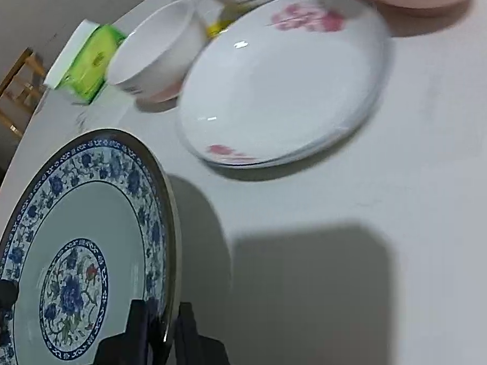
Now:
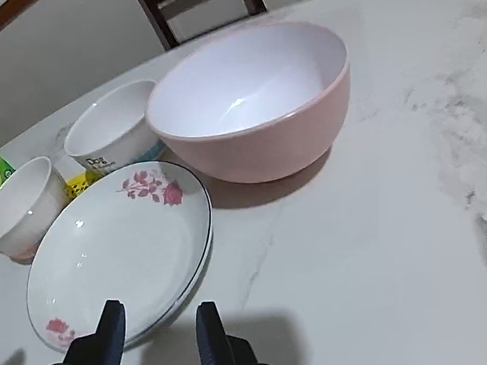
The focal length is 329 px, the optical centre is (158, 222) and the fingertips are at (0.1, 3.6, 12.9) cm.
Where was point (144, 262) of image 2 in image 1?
[313, 86]
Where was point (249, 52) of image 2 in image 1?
out of view
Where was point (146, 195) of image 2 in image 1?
[300, 26]
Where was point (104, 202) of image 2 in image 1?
[254, 35]
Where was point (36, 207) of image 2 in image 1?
[180, 41]
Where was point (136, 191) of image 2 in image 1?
[288, 24]
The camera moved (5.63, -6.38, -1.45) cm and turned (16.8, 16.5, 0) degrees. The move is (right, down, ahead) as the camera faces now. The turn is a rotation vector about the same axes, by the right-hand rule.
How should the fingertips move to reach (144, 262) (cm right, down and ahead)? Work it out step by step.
Same point in image 1: (313, 86)
Lens distortion: too large to triangulate
Depth by eye: about 25.9 cm
Right of the camera = (x - centre x) * depth / focal length = (144 - 158) * 25.9 / 329 = -1.1 cm
Down from the camera = (y - centre y) * depth / focal length = (262 - 222) * 25.9 / 329 = 3.1 cm
From the fingertips = (right, down, depth) - fingertips = (-1.1, 3.1, 25.9) - (0.1, 3.6, 12.9) = (-1.2, -0.5, 13.0) cm
Would the fingertips close on that exact spot? no
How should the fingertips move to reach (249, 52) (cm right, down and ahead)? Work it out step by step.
Same point in image 1: out of view, so can't triangulate
Depth by eye: about 24.7 cm
Right of the camera: about 7.8 cm
Down from the camera: about -14.6 cm
From the fingertips = (right, down, depth) - fingertips = (7.8, -14.6, 24.7) - (0.1, 3.6, 12.9) = (7.7, -18.2, 11.8) cm
Would the fingertips close on that exact spot? no
